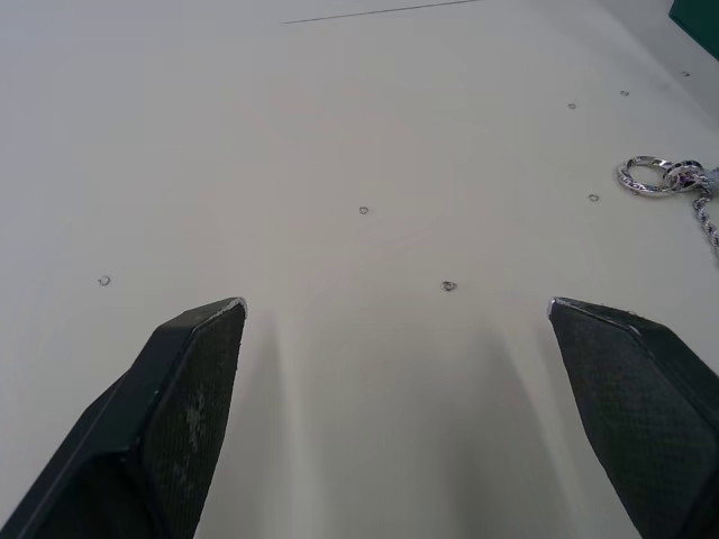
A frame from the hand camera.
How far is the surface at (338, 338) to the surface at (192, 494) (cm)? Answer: 6.3 cm or so.
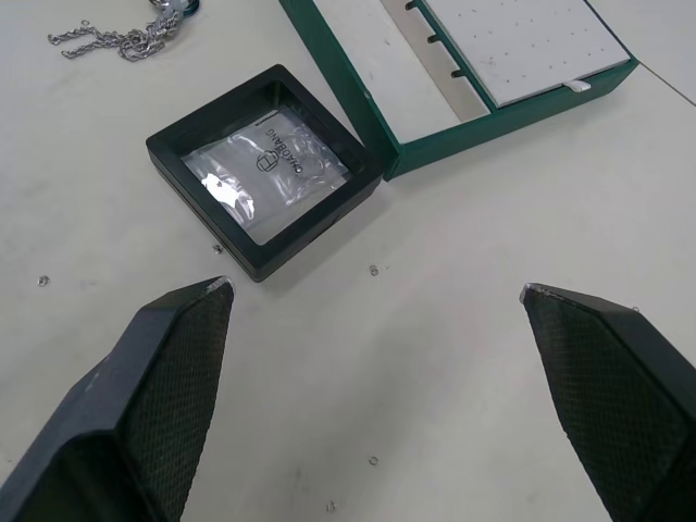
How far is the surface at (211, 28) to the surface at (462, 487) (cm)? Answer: 23.1 cm or so.
